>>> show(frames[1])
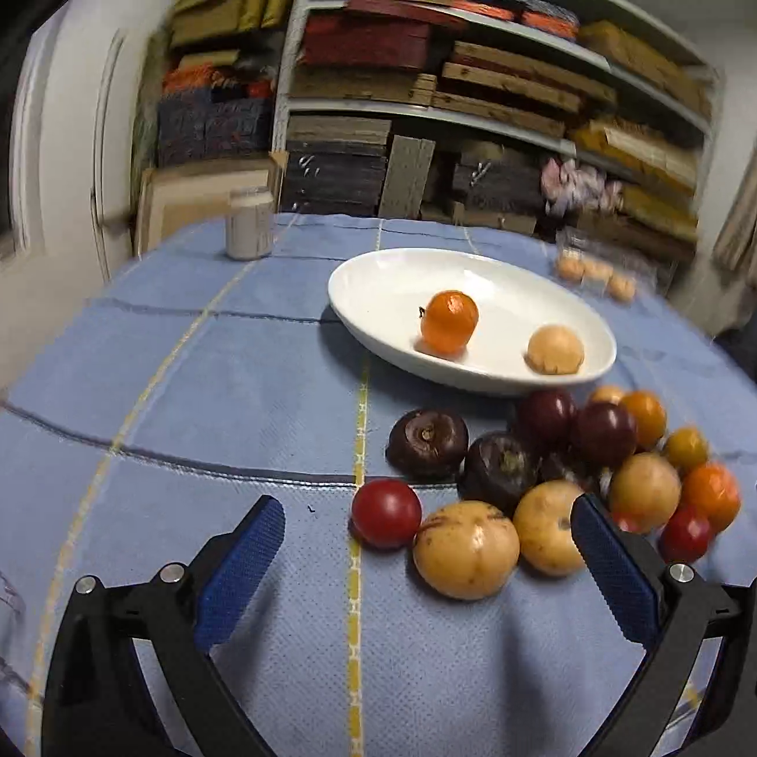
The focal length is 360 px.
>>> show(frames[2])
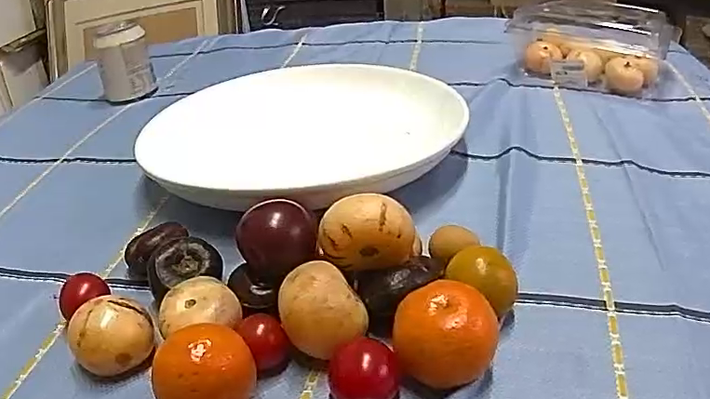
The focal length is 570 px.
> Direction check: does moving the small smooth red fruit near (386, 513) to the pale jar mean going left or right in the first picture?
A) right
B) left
B
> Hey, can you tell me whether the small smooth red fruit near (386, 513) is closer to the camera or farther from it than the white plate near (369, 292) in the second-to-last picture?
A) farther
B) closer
B
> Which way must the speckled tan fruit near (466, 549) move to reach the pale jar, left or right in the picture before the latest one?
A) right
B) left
B
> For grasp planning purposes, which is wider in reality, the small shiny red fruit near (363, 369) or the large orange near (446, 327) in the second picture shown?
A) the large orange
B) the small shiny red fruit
A
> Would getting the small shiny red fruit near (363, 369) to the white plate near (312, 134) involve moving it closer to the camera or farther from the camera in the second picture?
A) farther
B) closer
A
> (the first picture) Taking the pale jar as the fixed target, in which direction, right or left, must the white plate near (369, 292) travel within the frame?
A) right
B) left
B
